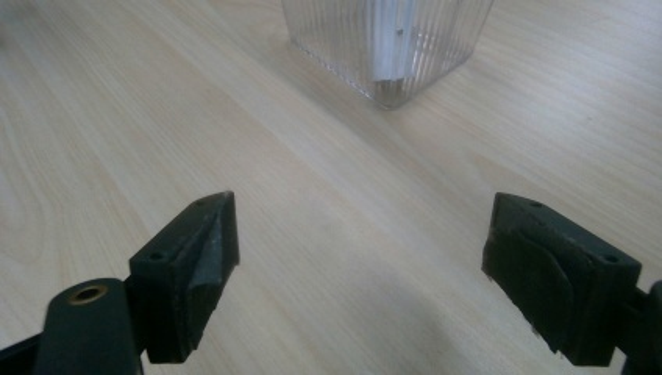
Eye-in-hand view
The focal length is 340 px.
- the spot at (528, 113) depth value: 19.0cm
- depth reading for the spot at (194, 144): 19.2cm
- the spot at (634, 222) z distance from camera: 15.4cm
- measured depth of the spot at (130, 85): 22.2cm
